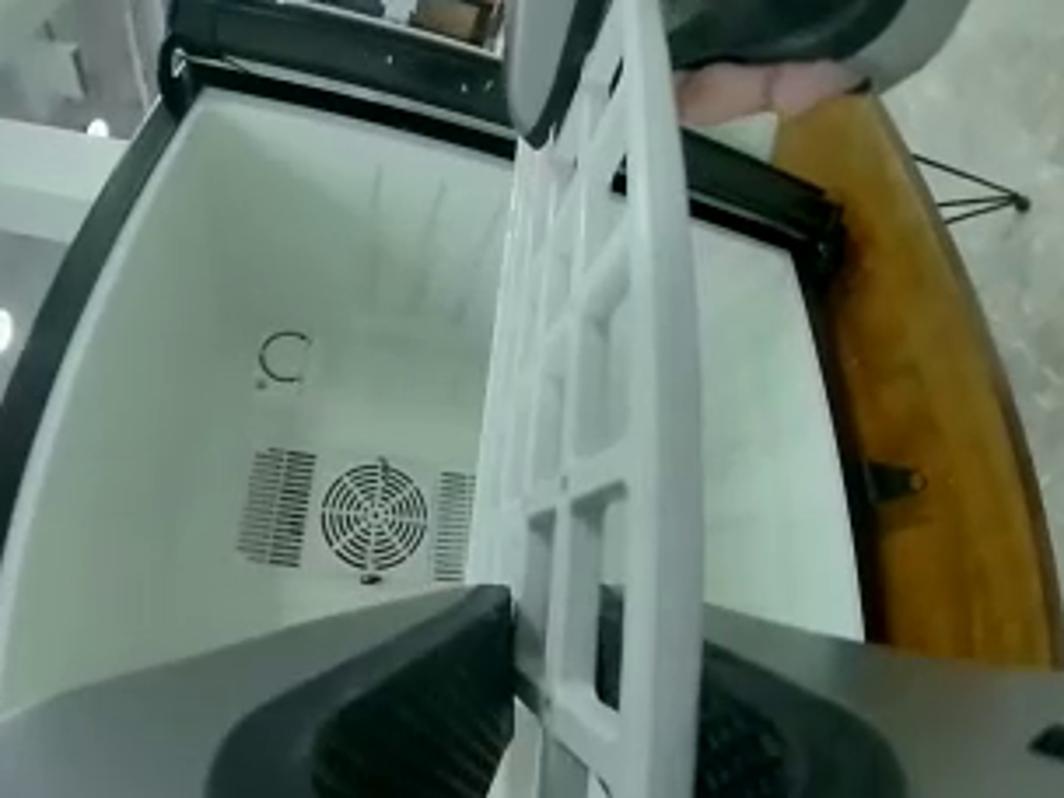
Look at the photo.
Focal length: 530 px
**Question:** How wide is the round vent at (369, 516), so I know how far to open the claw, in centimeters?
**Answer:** 8.4 cm

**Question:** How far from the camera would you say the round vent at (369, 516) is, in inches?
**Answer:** 15.7 in

